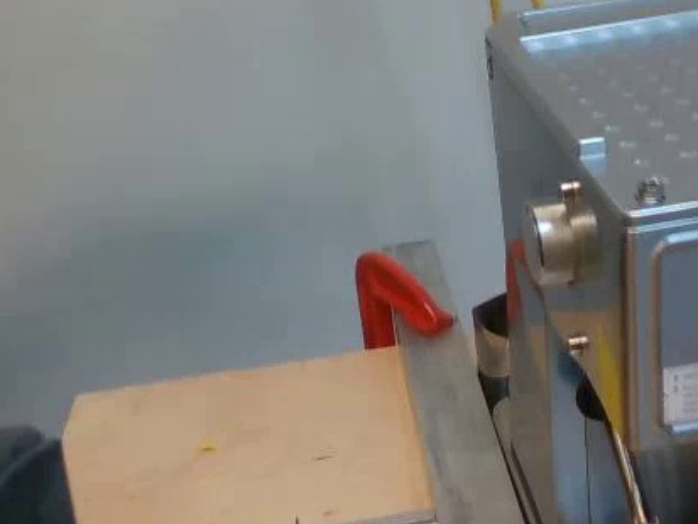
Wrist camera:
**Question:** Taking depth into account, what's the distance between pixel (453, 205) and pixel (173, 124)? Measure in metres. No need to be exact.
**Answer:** 0.4

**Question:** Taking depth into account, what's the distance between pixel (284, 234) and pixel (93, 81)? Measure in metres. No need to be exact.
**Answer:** 0.3

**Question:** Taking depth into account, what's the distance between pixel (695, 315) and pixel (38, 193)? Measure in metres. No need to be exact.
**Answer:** 1.1

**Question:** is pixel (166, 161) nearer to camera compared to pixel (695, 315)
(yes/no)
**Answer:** no

